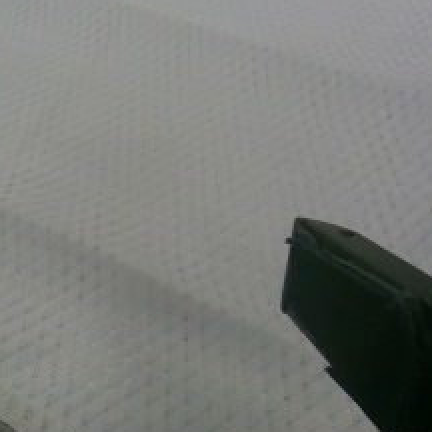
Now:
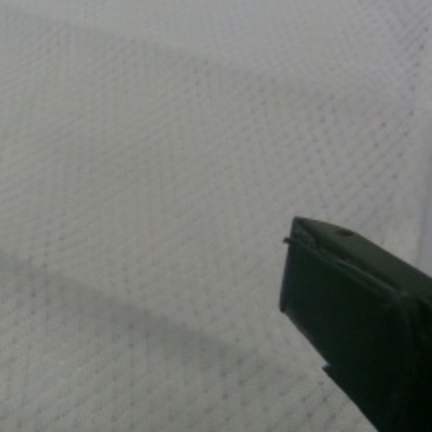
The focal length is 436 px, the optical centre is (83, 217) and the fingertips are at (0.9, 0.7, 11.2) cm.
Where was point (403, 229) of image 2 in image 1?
out of view
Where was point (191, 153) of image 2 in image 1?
[246, 143]
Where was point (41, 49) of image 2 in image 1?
[90, 28]
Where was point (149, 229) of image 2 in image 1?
[202, 218]
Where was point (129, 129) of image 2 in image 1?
[181, 115]
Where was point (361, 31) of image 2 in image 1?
[429, 26]
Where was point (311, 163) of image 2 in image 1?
[377, 160]
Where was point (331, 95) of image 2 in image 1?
[399, 90]
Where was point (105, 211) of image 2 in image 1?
[157, 197]
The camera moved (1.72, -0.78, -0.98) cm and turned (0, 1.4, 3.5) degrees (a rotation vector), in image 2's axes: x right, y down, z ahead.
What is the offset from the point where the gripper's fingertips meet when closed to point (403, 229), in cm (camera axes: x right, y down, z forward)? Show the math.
Match in image 1: out of view, so can't triangulate
Depth ≈ 19.3 cm
Right of the camera = (x - centre x) × depth / focal length = (403 - 83) × 19.3 / 436 = 14.2 cm
Down from the camera = (y - centre y) × depth / focal length = (229 - 217) × 19.3 / 436 = 0.5 cm
From the fingertips = (right, down, depth) - fingertips = (14.2, 0.5, 19.3) - (0.9, 0.7, 11.2) = (13.3, -0.2, 8.1) cm
Between the fingers? no
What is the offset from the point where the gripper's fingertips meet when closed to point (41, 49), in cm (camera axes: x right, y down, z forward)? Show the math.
Match in image 1: (90, 28)
Lens distortion: small
Corrected for the turn = (90, 28) rotated by (0, -1.4, -3.5) degrees = (68, 28)
Parallax in x = 68 - 41 = 27 px
Pixels from centre = 68 - 83 = -15 px
Depth = (focal length × move right - pixels from centre × move ahead) / parallax = (436 × 1.72 - (-15) × (-0.98)) / 27 = (749.92 - 14.7) / 27 = 735.22 / 27 = 27.2 cm
Right of the camera = (x - centre x) × depth / focal length = (41 - 83) × 27.2 / 436 = -2.6 cm
Down from the camera = (y - centre y) × depth / focal length = (49 - 217) × 27.2 / 436 = -10.5 cm
From the fingertips = (right, down, depth) - fingertips = (-2.6, -10.5, 27.2) - (0.9, 0.7, 11.2) = (-3.5, -11.2, 16.0) cm
Between the fingers? no
